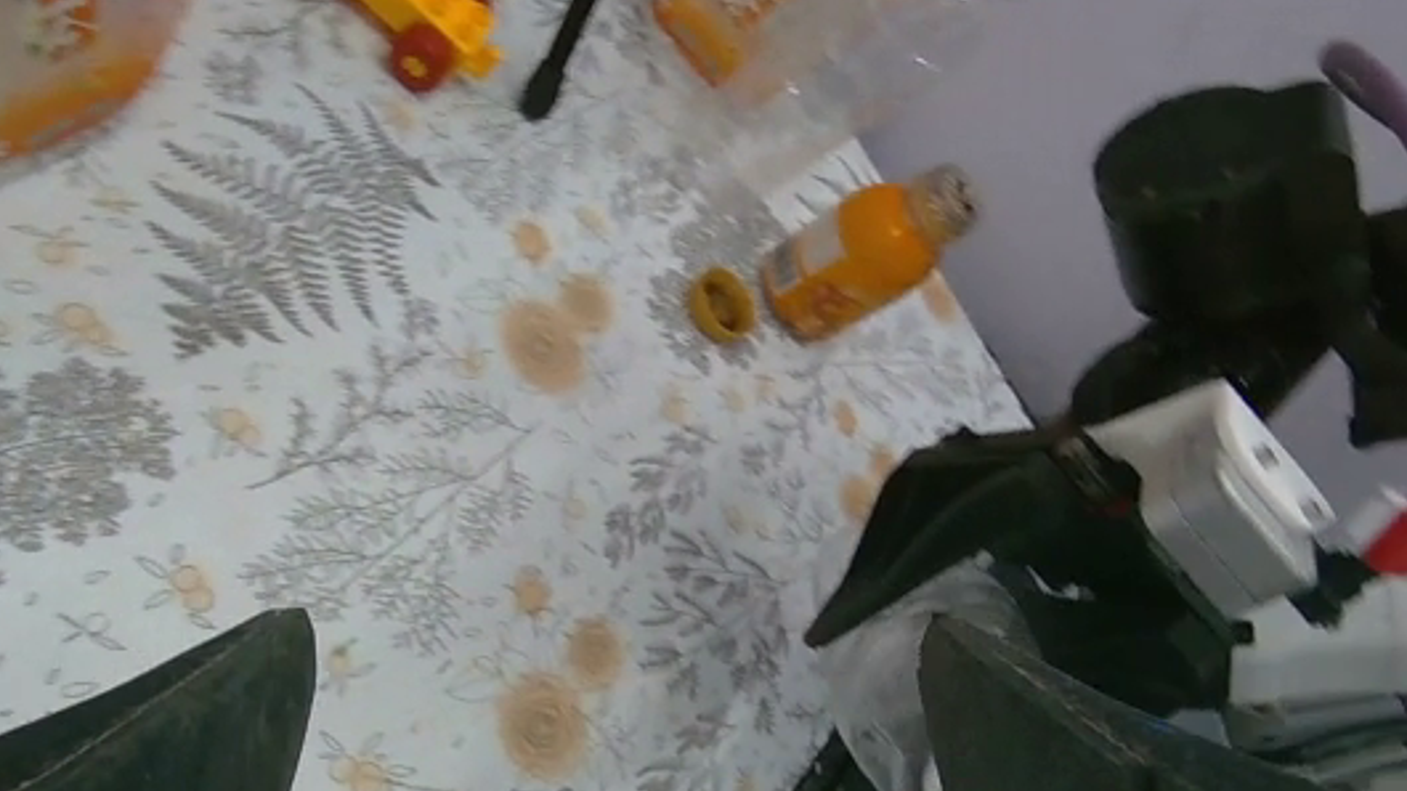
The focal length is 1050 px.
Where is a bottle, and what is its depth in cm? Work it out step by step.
Pixel: (869, 248)
Edge pixels: (777, 312), (969, 184)
Span in the image = sqrt((969 - 777)^2 + (312 - 184)^2) = 231 px
Real span ≈ 12.0 cm
Distance from the camera = focal length * real span / span in the image = 1050 * 12.0 / 231 = 54.5 cm
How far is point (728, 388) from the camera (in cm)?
55.0
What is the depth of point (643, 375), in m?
0.513
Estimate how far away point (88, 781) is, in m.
0.088
